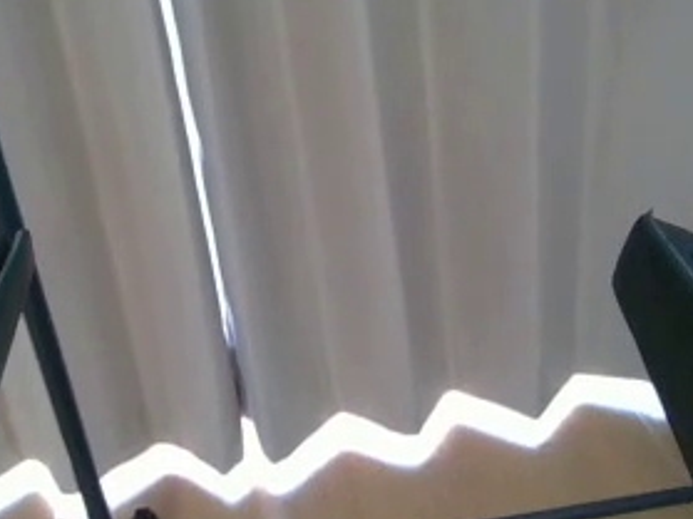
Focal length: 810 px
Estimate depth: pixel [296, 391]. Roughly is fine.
108 centimeters.
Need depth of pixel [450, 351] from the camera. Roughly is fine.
110 centimeters.
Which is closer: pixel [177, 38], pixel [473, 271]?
Pixel [177, 38].
